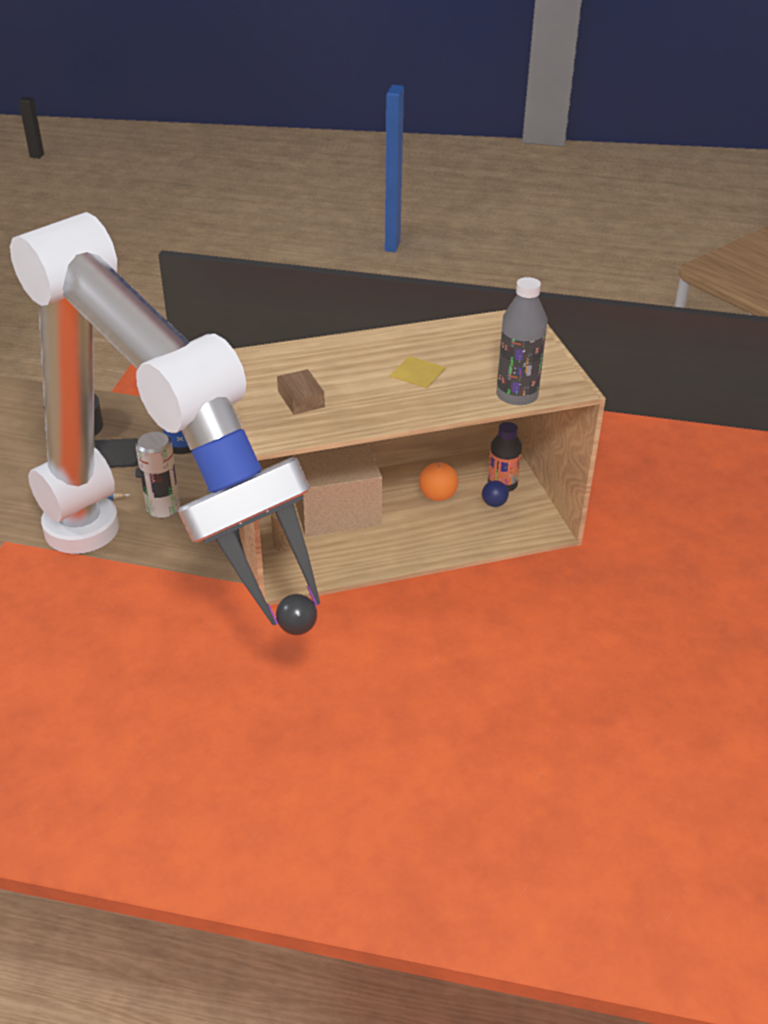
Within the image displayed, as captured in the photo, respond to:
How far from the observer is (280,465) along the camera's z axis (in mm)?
1293

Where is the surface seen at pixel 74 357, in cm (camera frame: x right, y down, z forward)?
(-39.5, -19.7, 142.9)

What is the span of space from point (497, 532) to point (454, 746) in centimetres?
41.3

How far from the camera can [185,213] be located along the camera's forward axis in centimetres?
416.7

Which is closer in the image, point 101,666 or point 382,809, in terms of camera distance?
point 382,809

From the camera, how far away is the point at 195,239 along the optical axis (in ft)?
13.143

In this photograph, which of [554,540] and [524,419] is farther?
[524,419]

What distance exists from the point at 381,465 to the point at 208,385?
2.028 feet

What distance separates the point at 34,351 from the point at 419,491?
2.030 m

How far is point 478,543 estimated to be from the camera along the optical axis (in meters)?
1.701

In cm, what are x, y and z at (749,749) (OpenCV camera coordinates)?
(46.2, 30.0, 141.6)

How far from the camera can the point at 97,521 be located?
168.9 cm

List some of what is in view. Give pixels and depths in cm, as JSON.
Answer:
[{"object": "bottle", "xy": [522, 346], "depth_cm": 146.5}, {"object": "block", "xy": [301, 391], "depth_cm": 150.1}]

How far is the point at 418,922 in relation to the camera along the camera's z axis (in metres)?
1.230

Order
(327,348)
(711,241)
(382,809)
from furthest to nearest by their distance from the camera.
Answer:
(711,241) → (327,348) → (382,809)

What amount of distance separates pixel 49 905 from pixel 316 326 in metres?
1.183

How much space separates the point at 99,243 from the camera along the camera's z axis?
4.358 feet

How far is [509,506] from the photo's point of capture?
5.803 feet
